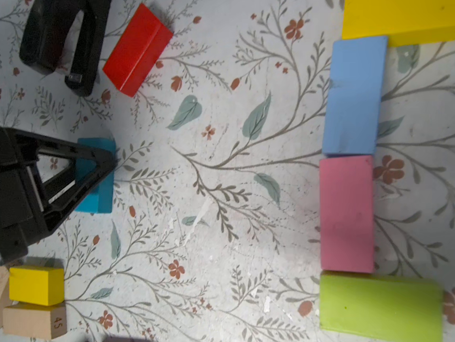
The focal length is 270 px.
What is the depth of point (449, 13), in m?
0.134
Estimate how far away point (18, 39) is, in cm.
29.1
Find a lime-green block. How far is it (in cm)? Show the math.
Pixel: (390, 308)
Opposite edges: (378, 338), (384, 276)
Size in the image = √((384 − 378)² + (338 − 276)²) = 62 px
True size ≈ 3.2 cm
Distance from the camera = focal length × true size / size in the image = 270 × 3.2 / 62 = 13.9 cm
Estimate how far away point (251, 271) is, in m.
0.186
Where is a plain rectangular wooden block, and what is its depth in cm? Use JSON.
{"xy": [31, 320], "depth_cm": 25.0}
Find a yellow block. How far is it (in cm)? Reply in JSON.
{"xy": [414, 8], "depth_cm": 14.0}
